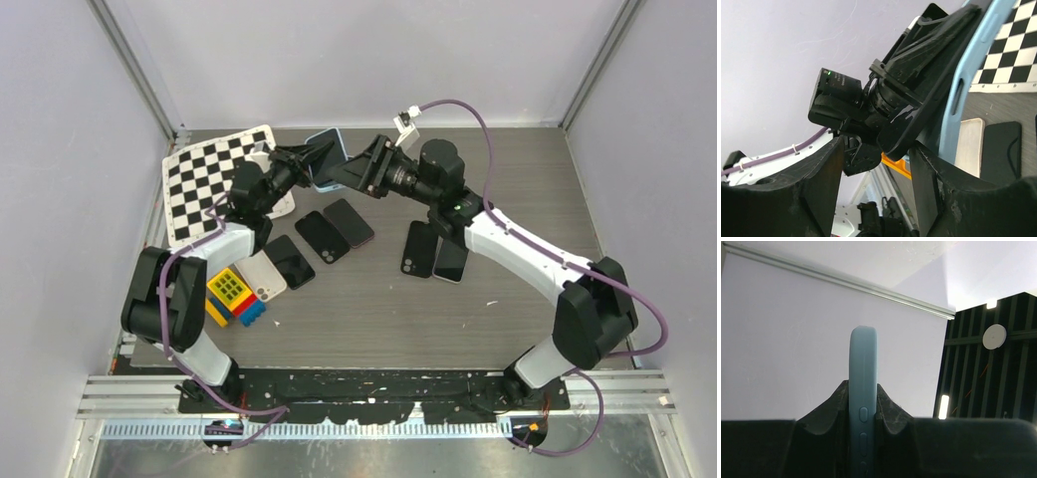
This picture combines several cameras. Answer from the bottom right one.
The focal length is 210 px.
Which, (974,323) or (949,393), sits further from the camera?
(949,393)

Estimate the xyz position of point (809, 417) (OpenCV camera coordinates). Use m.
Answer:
(-0.027, 0.023, 0.082)

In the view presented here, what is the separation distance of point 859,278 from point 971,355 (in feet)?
6.543

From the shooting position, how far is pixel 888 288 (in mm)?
871

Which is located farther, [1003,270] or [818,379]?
[818,379]

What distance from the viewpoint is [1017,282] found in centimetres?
70.1

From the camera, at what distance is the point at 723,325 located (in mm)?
667

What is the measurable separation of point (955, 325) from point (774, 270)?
7.766 feet

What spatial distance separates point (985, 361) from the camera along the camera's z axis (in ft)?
7.491

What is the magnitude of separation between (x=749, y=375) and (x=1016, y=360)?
211.2 centimetres

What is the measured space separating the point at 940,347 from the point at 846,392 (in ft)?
3.204

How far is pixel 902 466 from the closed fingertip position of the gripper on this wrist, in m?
0.107

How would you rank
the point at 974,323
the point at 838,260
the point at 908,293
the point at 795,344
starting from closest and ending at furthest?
the point at 838,260, the point at 795,344, the point at 908,293, the point at 974,323

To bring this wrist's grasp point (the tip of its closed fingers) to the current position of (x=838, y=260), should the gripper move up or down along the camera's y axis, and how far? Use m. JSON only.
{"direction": "up", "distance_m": 0.347}

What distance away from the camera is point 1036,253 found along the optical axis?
1.817 ft

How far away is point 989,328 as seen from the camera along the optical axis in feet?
7.026

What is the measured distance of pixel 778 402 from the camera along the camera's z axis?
744 millimetres

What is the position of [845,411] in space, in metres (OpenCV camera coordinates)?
(-0.015, 0.024, 0.095)

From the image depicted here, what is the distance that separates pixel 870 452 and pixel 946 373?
9.104 ft

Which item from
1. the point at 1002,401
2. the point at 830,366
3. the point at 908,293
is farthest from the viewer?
the point at 1002,401

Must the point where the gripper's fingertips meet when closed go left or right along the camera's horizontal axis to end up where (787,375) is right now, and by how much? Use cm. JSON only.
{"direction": "left", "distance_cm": 32.0}

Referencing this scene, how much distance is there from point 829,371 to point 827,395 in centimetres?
9.3

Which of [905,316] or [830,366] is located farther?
[905,316]

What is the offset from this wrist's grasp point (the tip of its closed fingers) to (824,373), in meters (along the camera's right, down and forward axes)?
(-0.198, 0.035, 0.663)

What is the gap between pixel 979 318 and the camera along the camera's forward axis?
2.414 metres

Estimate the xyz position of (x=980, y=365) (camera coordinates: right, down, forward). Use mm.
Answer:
(1054, 59, 2287)

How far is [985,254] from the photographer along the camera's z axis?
1.893ft
